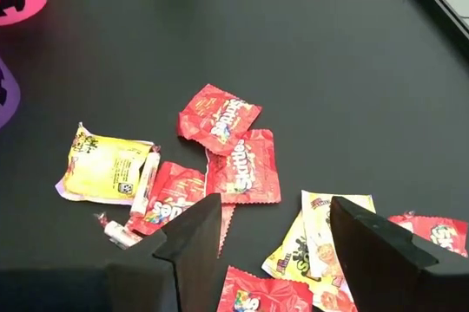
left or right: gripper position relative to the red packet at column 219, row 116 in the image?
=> right
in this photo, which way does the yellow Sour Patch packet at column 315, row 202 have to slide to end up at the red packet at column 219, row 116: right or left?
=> left
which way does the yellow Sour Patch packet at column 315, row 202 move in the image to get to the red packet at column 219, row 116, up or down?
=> up
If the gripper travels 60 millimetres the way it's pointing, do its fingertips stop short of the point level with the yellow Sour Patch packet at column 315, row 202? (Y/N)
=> Y.
